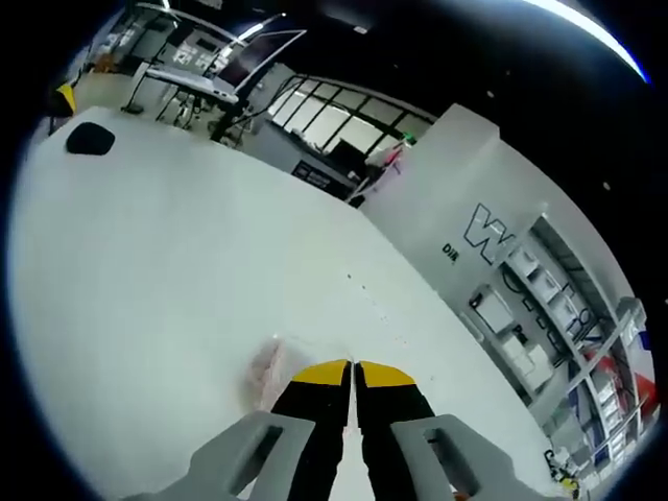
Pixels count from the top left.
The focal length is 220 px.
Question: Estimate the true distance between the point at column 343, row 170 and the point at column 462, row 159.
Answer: 149.9 centimeters

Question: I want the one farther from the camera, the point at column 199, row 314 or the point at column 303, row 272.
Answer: the point at column 303, row 272

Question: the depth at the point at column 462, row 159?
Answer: 221.7 centimeters

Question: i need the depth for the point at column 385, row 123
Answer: 347.8 centimeters

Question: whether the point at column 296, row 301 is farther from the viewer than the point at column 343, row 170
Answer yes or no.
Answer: no

